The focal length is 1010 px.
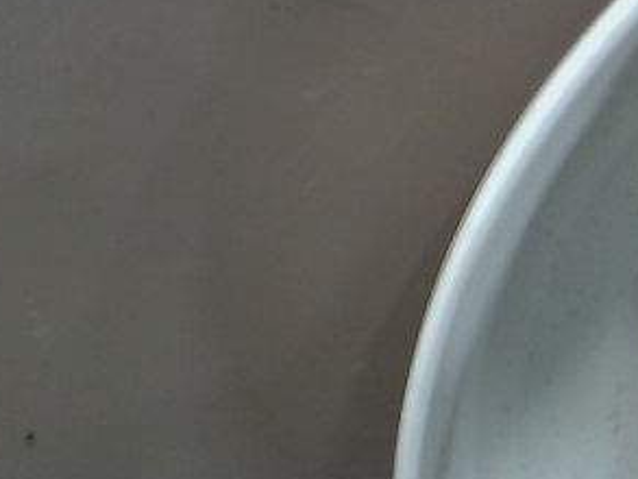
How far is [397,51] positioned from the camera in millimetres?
145

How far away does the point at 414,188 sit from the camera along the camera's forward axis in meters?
0.153

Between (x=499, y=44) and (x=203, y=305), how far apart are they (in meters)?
0.058

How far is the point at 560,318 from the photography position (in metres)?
0.165

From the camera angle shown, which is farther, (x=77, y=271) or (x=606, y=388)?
(x=606, y=388)

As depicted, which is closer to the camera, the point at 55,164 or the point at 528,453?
the point at 55,164

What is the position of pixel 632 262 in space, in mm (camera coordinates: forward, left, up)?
(164, -48, -3)

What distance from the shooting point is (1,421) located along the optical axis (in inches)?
6.02

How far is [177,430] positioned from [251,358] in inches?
0.66

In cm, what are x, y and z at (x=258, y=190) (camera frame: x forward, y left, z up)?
(14.8, 0.9, 0.7)

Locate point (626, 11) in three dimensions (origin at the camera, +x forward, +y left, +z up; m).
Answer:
(0.122, -0.035, 0.027)

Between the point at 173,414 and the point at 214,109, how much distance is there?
0.049 meters

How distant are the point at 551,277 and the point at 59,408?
0.258 feet

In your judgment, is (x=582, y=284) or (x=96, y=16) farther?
(x=582, y=284)

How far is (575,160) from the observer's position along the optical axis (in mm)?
155

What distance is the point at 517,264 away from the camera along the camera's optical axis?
0.521 feet

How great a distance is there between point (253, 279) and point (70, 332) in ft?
0.094

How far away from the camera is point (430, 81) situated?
14.7 cm

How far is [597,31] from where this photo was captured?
122mm

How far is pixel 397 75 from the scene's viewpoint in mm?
146
